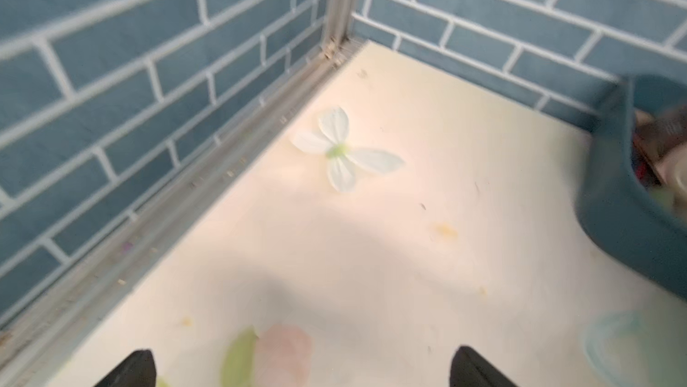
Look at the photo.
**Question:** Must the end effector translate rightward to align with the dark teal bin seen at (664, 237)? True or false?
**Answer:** true

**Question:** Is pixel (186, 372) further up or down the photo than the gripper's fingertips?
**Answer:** down

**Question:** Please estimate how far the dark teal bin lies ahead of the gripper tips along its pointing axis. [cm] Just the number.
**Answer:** 12.8

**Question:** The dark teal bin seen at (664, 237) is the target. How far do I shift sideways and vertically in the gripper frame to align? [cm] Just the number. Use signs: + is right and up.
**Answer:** [27.7, -5.5]

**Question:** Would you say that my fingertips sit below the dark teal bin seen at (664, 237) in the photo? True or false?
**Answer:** true

